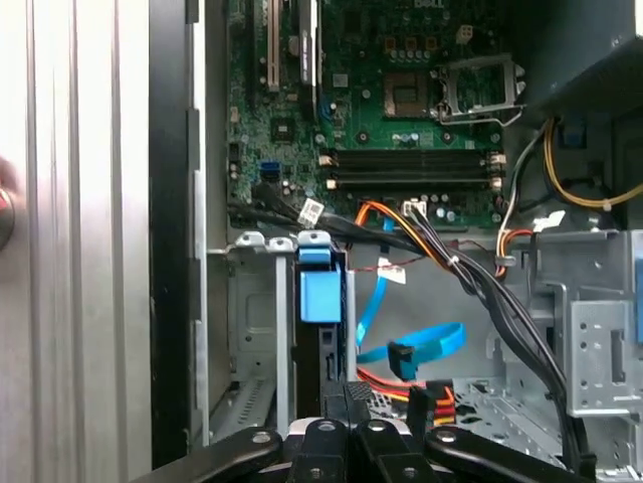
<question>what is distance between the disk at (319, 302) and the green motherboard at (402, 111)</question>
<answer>21.8 cm.</answer>
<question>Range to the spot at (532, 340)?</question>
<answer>25.7 cm.</answer>
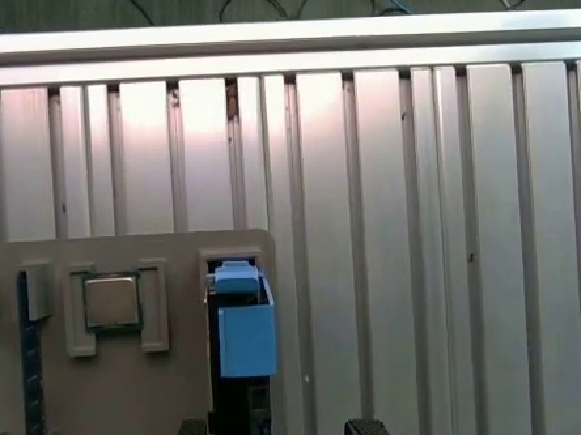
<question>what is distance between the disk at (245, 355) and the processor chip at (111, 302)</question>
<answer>16.1 cm.</answer>
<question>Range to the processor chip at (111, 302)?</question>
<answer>31.8 cm.</answer>
